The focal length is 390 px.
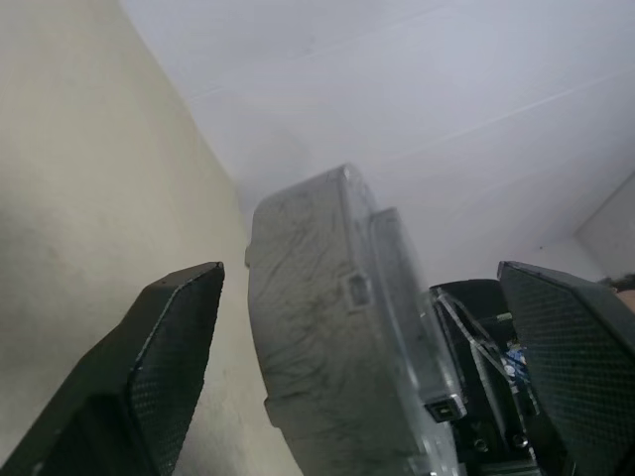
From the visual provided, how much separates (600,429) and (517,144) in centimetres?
89.1

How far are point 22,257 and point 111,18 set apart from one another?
1.331ft

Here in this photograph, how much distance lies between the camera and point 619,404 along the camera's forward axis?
63 mm

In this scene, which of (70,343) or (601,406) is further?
(70,343)

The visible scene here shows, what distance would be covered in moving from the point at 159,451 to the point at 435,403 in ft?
0.17

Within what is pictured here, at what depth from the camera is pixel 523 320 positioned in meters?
0.09

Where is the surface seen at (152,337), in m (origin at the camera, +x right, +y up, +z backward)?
(-0.027, -0.016, -0.065)

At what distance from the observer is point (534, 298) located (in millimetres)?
86

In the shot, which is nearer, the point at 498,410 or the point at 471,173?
the point at 498,410

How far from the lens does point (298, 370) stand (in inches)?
3.04

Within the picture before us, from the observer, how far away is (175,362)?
0.07 metres

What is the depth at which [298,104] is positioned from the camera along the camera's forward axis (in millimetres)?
629

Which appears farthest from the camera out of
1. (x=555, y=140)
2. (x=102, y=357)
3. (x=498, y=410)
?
(x=555, y=140)

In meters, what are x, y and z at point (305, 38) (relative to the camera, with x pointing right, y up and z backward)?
(-0.018, 0.279, -0.538)

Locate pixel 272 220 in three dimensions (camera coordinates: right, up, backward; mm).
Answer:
(-11, 5, -94)

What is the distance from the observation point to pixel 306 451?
0.08m

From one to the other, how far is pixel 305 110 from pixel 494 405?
576 mm

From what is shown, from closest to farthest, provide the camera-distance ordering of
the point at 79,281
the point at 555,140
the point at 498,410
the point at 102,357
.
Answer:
the point at 102,357 → the point at 498,410 → the point at 79,281 → the point at 555,140

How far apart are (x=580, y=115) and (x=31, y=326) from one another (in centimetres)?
100.5

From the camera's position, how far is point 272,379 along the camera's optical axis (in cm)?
7.9

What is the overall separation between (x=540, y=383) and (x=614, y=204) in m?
1.25

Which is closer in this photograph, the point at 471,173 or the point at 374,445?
the point at 374,445

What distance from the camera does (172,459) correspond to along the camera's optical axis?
0.07m
